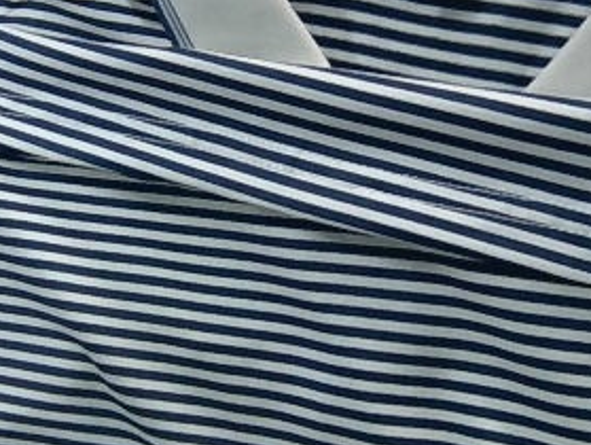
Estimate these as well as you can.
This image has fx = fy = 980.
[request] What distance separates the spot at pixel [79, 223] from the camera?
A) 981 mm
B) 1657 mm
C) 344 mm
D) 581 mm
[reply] C) 344 mm
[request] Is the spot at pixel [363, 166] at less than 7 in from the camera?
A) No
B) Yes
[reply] A) No
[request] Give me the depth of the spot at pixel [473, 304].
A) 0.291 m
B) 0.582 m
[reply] A) 0.291 m
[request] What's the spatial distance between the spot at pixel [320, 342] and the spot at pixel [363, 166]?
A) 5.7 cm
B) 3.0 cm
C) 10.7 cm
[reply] A) 5.7 cm
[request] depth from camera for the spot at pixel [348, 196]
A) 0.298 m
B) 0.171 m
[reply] A) 0.298 m
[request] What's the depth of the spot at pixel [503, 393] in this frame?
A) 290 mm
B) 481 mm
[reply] A) 290 mm
